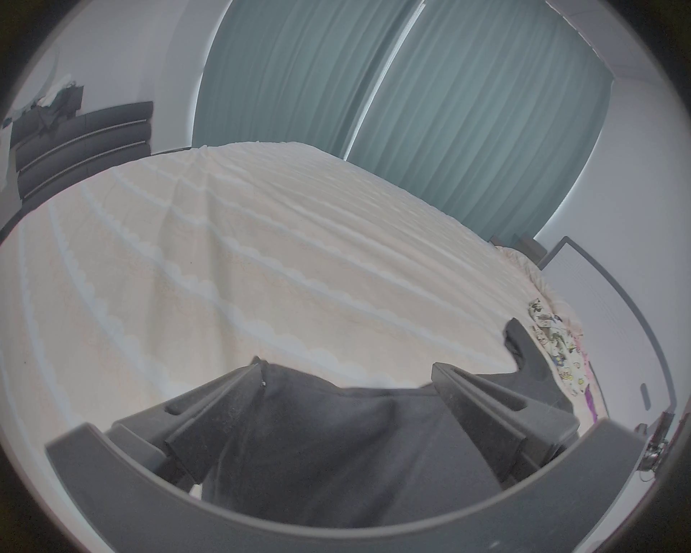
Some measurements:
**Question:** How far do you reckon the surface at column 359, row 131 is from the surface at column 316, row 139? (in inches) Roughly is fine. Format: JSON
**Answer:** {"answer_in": 13}

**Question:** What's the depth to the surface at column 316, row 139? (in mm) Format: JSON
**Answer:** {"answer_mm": 1208}

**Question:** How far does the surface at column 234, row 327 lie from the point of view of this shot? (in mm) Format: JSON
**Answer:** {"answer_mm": 134}

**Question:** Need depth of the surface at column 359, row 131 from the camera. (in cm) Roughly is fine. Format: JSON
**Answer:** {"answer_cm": 112}

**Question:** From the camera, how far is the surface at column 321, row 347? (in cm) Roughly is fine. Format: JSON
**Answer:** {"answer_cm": 15}

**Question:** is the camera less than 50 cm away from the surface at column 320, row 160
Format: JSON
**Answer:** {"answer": false}

